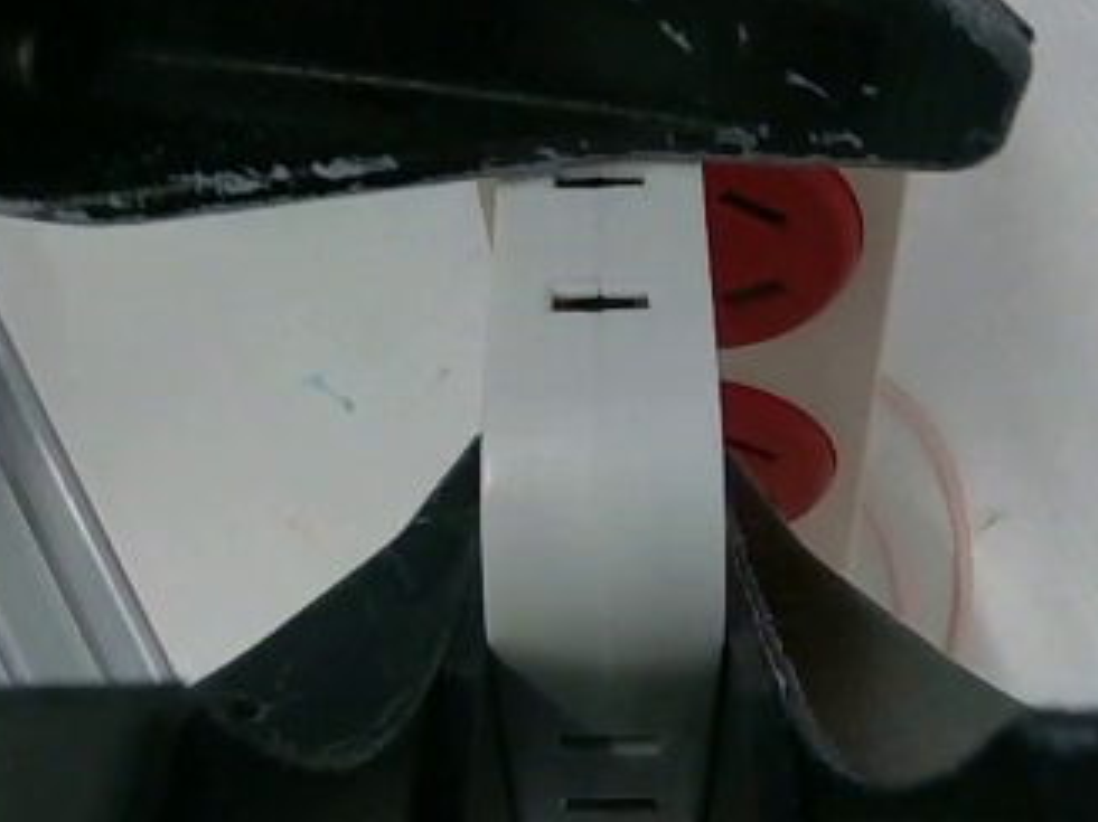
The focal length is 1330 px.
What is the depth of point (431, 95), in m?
0.10
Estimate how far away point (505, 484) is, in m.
0.09
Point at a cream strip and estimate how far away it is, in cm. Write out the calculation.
Position in the image: (606, 357)
Edge pixels: (481, 508), (723, 508)
Span in pixels = 723 - 481 = 242 px
Actual span: about 1.7 cm
Depth = focal length * actual span / span in pixels = 1330 * 1.7 / 242 = 9.3 cm
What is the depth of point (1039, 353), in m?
0.28
